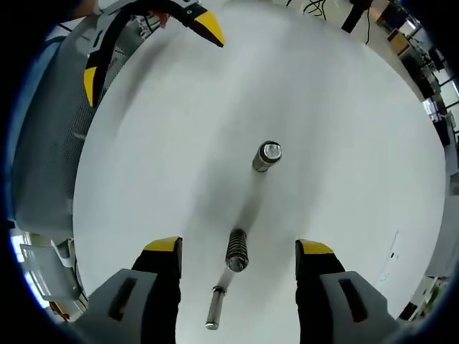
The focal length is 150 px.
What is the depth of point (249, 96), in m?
0.154
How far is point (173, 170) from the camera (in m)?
0.149
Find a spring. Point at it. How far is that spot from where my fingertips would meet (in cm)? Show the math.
Where the fingertips would meet: at (240, 244), depth ≈ 12.5 cm
Spring: at (237, 251), depth ≈ 9.6 cm
Forward = object depth - fingertip depth = 9.6 - 12.5 = -2.9 cm
Right of the fingertips ≈ -0.3 cm
Down from the fingertips ≈ -0.9 cm
Straight-line distance = √(forward² + right² + down²) = √((-2.9)² + (-0.3)² + (-0.9)²) = 3.1 cm
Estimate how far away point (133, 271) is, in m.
0.055
